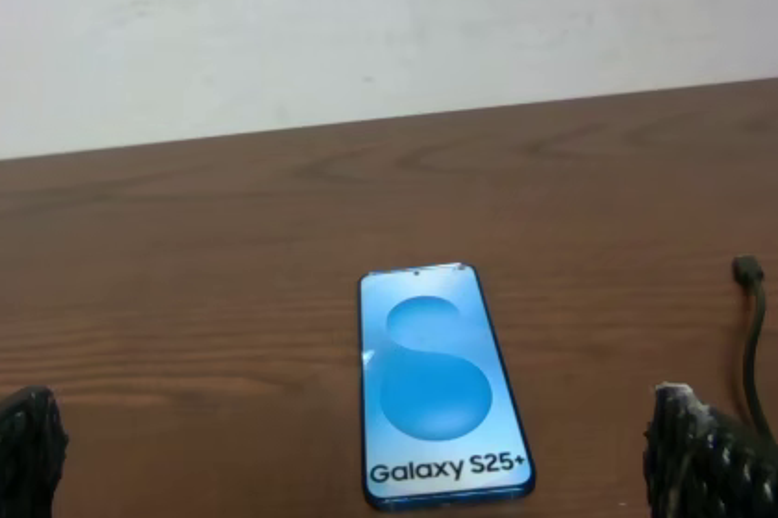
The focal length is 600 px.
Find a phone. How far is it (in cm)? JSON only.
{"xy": [445, 452], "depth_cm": 26.9}
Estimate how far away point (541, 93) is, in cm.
61.1
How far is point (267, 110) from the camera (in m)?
0.605
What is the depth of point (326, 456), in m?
0.283
